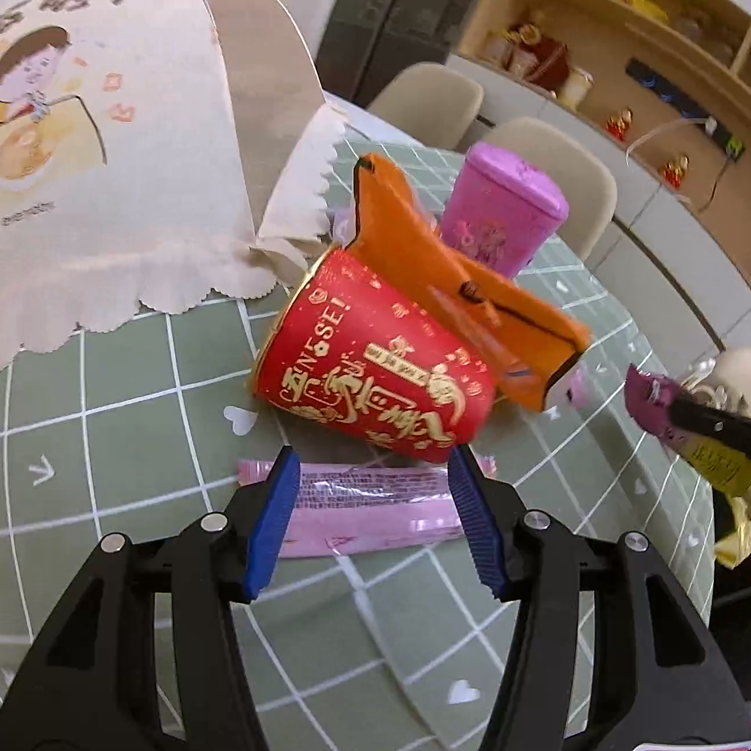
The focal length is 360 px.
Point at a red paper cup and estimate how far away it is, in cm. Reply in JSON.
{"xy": [357, 361], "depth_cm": 11.6}
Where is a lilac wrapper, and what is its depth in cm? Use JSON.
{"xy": [348, 509], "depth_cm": 13.1}
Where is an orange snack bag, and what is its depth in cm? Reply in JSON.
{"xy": [527, 342], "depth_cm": 14.7}
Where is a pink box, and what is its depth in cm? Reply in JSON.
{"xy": [505, 207], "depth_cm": 20.2}
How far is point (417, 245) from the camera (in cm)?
13.9
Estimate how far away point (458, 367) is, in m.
0.129
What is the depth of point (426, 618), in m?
0.119
